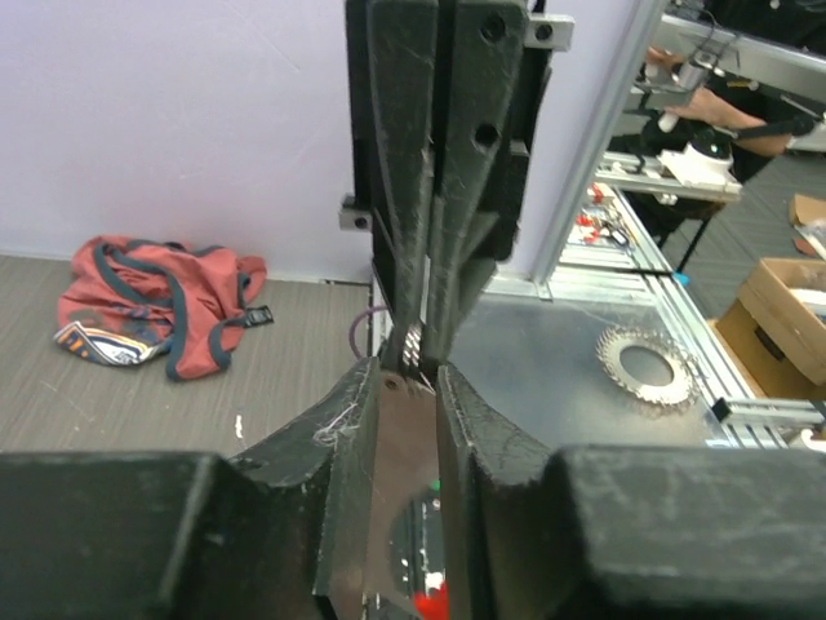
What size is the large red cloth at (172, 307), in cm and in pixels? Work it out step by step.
Real size ≈ 23.1 cm
Opposite edges: (70, 285), (242, 322)
Size in pixels = √((242 − 70)² + (322 − 285)²) = 176 px
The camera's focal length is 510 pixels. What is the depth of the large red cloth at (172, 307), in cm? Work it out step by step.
Distance from the camera = focal length × real size / size in pixels = 510 × 23.1 / 176 = 66.9 cm
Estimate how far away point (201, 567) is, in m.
0.038
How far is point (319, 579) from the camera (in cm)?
7.2
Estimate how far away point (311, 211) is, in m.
0.795
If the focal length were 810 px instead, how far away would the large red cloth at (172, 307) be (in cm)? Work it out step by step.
Distance from the camera = focal length × real size / size in pixels = 810 × 23.1 / 176 = 106.3 cm
